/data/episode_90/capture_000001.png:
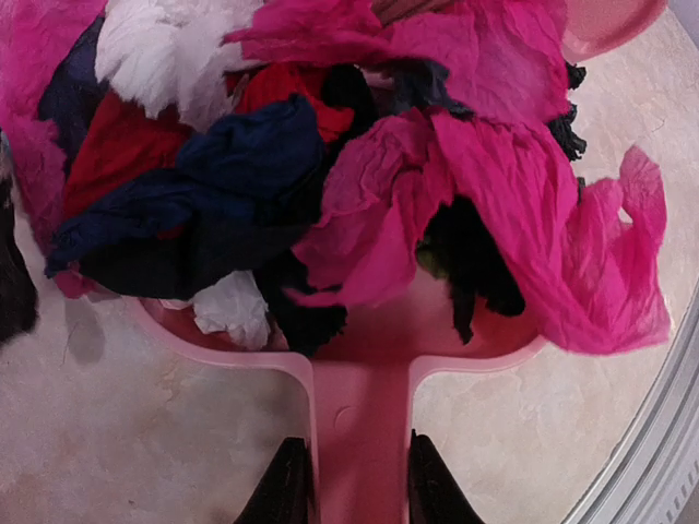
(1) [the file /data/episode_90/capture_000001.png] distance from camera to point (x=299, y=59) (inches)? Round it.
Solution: 3 inches
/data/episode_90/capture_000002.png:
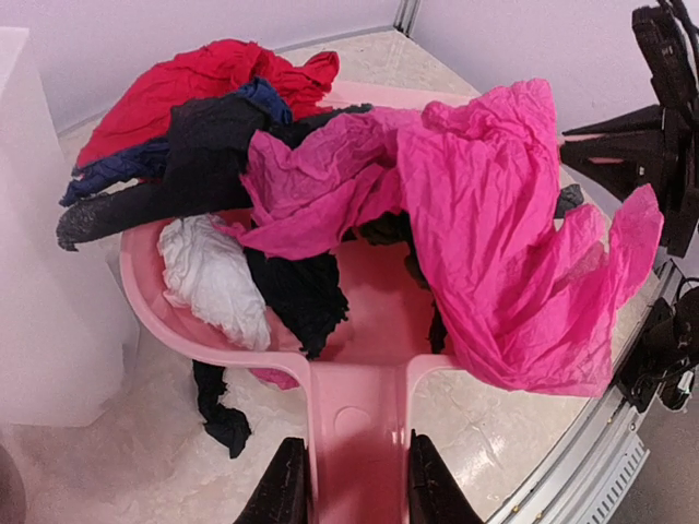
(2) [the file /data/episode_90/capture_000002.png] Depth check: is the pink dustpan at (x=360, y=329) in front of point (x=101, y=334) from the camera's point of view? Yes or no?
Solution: yes
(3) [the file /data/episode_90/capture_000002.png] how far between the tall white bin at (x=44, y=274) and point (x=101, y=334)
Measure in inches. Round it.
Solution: 4 inches
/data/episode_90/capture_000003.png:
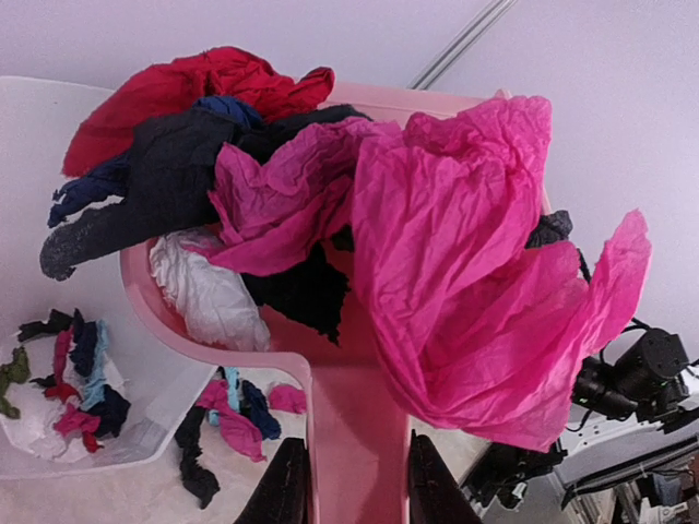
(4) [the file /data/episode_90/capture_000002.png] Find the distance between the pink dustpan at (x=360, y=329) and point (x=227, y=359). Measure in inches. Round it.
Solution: 2 inches
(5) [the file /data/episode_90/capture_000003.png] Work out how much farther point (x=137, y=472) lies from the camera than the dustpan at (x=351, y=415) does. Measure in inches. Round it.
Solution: 9 inches
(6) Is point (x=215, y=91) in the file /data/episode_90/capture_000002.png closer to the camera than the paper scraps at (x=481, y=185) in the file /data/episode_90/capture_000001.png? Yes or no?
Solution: no
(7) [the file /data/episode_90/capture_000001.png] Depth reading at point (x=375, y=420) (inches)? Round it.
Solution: 3 inches
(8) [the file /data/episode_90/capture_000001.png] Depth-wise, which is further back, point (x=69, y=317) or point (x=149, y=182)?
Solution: point (x=69, y=317)
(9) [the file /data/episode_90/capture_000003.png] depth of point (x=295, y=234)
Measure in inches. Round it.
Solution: 4 inches
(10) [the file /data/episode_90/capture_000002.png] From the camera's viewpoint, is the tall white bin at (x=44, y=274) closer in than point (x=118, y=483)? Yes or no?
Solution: yes
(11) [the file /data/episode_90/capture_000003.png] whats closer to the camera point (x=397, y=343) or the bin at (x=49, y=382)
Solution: point (x=397, y=343)
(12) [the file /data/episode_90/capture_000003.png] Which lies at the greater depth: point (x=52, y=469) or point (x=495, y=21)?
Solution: point (x=495, y=21)
